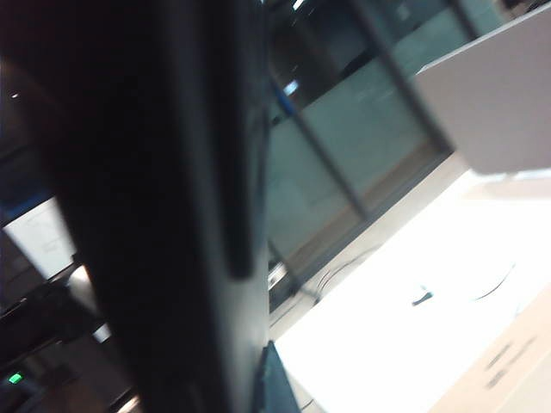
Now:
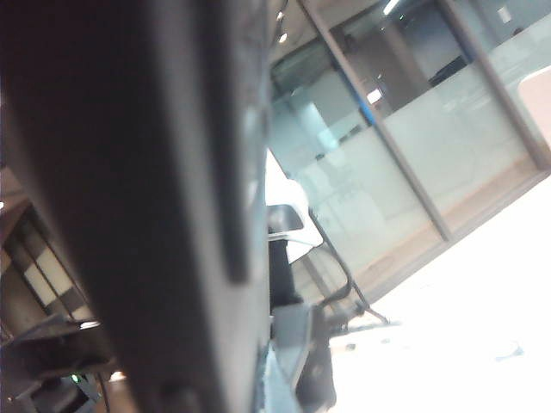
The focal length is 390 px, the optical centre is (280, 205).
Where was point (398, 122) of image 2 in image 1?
[315, 112]
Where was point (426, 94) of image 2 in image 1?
[338, 85]
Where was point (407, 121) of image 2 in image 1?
[324, 111]
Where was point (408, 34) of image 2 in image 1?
[319, 29]
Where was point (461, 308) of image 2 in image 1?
[380, 269]
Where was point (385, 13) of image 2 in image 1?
[294, 8]
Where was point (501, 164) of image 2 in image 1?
[407, 148]
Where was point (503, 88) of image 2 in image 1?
[405, 79]
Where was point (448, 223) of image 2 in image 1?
[366, 203]
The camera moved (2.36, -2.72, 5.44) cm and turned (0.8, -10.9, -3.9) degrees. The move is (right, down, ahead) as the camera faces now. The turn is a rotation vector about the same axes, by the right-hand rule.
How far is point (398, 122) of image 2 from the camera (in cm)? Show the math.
Match in image 1: (315, 112)
Lens distortion: small
With the camera's turn undone = (315, 112) rotated by (-0.8, 10.9, 3.9) degrees = (398, 120)
Shift in y = 120 − 122 = -2 px, too small to triangulate
Estimated depth ≈ 333.1 cm
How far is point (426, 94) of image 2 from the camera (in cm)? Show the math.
Match in image 1: (338, 85)
Lens distortion: small
With the camera's turn undone = (338, 85) rotated by (-0.8, 10.9, 3.9) degrees = (425, 92)
Shift in y = 92 − 94 = -2 px, too small to triangulate
Estimated depth ≈ 333.8 cm
